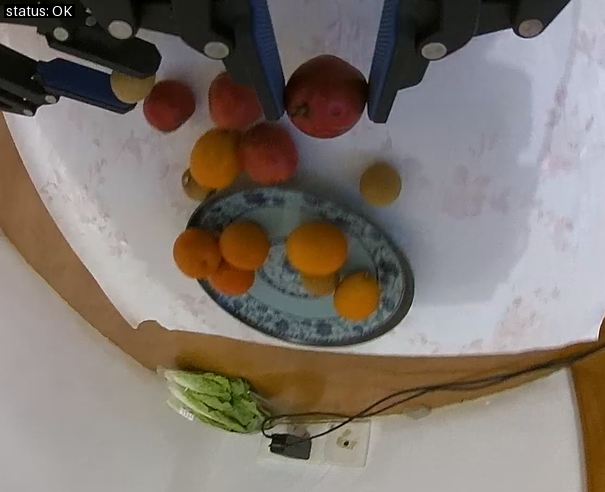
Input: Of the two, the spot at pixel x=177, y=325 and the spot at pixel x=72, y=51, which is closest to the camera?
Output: The spot at pixel x=72, y=51.
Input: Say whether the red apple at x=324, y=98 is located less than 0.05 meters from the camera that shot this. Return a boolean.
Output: False
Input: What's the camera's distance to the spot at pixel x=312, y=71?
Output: 0.102 meters.
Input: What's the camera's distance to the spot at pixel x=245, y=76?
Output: 0.087 meters.
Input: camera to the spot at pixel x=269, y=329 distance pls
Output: 0.302 meters.
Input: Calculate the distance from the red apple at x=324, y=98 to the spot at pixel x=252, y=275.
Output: 0.165 meters.
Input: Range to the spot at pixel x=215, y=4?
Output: 0.059 meters.
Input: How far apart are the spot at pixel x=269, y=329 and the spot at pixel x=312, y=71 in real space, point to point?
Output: 0.246 meters.
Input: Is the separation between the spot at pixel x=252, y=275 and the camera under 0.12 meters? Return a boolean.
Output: False
